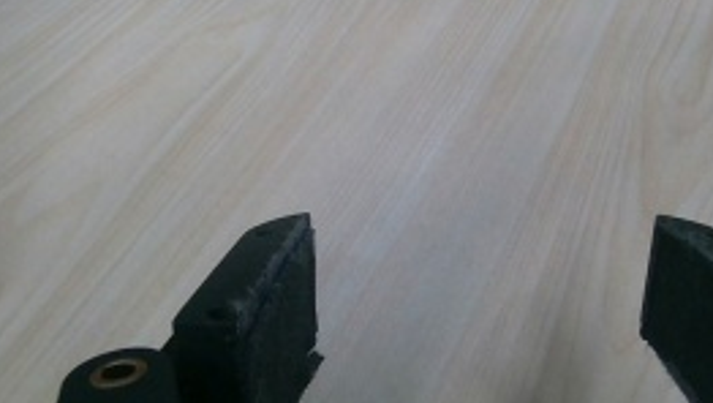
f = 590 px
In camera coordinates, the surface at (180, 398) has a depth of 7.2 centimeters.
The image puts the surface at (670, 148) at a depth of 17.9 centimeters.
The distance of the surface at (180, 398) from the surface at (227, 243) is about 11.3 centimeters.
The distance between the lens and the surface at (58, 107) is 23.0 centimeters.
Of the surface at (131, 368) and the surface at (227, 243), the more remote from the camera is the surface at (227, 243).
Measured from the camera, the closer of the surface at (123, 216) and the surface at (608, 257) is the surface at (608, 257).
